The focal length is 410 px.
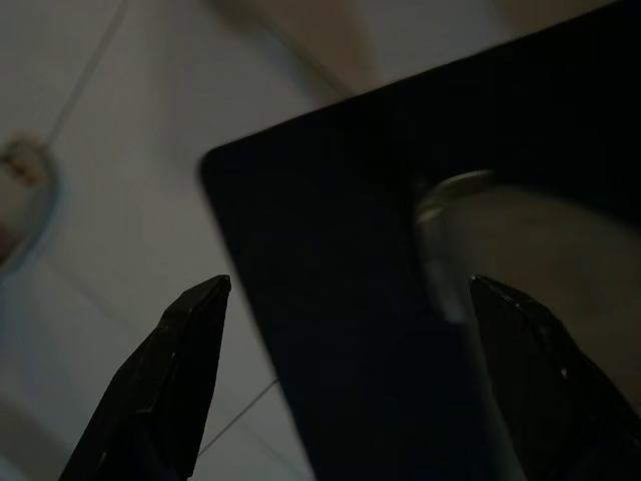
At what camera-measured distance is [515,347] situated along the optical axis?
8.6cm

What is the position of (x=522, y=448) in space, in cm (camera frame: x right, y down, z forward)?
(4.1, 4.3, 8.3)

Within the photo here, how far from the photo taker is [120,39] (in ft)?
2.063

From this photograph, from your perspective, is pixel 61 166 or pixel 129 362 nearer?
pixel 129 362

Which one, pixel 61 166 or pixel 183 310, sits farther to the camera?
pixel 61 166

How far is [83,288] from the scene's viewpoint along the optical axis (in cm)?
72.9

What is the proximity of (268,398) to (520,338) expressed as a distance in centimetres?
67.1

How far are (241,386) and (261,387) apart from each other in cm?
3.7

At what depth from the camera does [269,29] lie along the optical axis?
58.2 centimetres

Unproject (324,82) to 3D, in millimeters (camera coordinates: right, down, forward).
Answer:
(1, -223, 578)

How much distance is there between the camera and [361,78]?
1.855 feet

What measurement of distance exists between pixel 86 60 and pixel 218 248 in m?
0.370

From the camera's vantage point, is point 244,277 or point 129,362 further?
point 244,277

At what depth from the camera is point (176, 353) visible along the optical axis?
74 millimetres

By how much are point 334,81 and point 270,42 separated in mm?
112

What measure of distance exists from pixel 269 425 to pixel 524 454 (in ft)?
2.269

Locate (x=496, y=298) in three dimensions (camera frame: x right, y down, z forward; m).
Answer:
(0.041, 0.014, 0.097)

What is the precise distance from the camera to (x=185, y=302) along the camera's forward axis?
0.088 meters

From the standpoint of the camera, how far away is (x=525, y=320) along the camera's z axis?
83 mm

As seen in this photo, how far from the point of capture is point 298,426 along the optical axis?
68.6 centimetres
